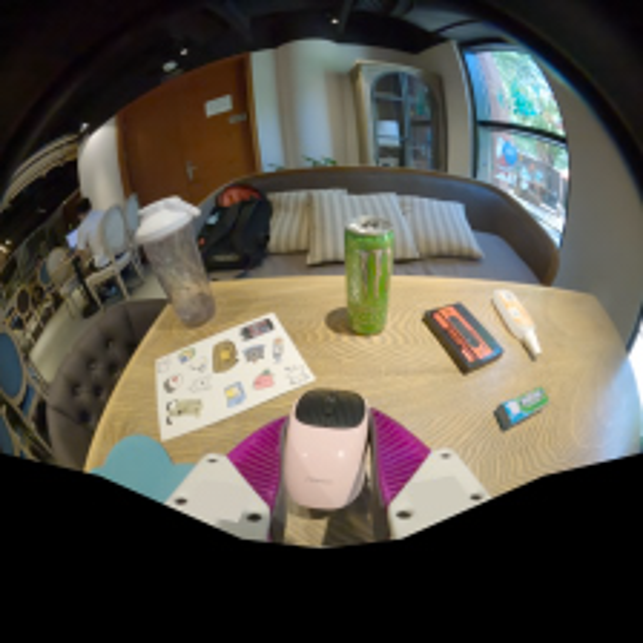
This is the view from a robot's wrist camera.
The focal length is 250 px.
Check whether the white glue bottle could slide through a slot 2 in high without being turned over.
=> yes
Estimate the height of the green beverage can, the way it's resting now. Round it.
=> 6 in
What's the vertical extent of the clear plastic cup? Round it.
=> 8 in
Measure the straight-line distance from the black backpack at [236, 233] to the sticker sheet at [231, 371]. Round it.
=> 36 in
